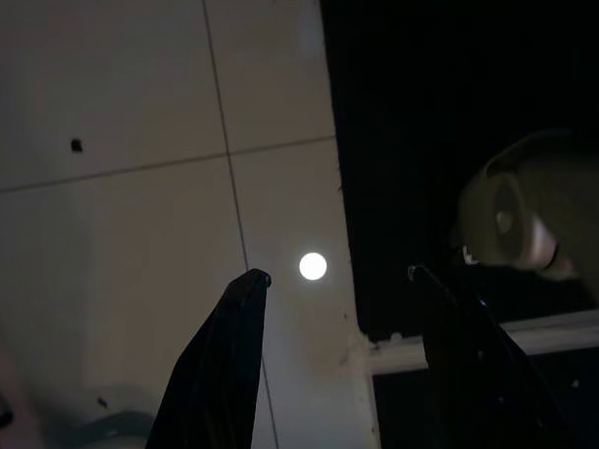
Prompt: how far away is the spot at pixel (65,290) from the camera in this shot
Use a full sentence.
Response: Looking through the camera, the spot at pixel (65,290) is about 850 mm away.

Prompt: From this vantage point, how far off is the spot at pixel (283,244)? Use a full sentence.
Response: The spot at pixel (283,244) sits 721 mm from the camera.

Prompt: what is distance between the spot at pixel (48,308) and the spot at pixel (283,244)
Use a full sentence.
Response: The real-world distance between the spot at pixel (48,308) and the spot at pixel (283,244) is approximately 549 mm.

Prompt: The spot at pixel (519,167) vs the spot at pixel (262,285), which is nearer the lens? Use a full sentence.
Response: The spot at pixel (519,167) and the spot at pixel (262,285) differ in depth, and the closer of them is the spot at pixel (262,285).

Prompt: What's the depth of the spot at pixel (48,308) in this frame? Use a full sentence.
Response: Measured from the camera, the spot at pixel (48,308) is 857 mm away.

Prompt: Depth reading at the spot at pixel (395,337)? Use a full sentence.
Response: The estimated depth of the spot at pixel (395,337) from the camera is 716 mm.

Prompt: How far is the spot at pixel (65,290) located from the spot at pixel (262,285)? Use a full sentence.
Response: Going straight from the spot at pixel (65,290) to the spot at pixel (262,285) covers 900 mm.

